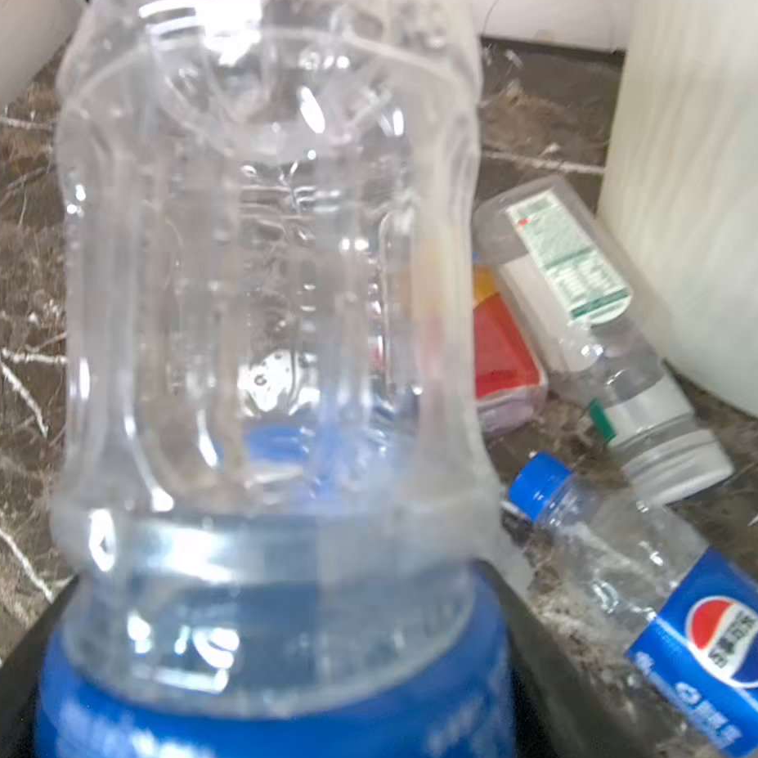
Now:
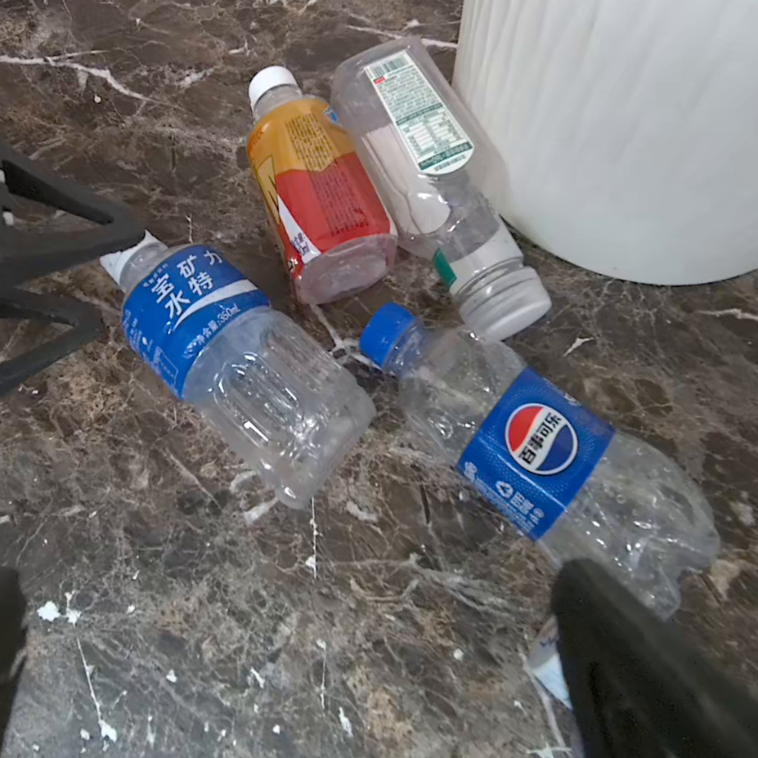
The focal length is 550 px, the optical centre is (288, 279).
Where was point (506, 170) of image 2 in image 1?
[669, 313]
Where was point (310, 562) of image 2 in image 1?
hidden
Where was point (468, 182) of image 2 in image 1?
[627, 331]
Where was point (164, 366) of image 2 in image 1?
hidden
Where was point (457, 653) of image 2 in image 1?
out of view
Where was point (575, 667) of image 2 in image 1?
on the gripper
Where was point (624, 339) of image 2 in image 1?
out of view
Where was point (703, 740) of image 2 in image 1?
on the gripper
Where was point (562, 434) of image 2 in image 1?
out of view
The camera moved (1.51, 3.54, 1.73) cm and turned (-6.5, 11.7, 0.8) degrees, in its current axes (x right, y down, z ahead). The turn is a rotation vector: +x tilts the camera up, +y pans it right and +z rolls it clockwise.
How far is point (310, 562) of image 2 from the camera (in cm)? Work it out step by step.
In image 1: hidden, so can't triangulate
Depth ≈ 26.4 cm
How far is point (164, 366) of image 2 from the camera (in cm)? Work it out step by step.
In image 1: hidden, so can't triangulate
Depth ≈ 25.6 cm
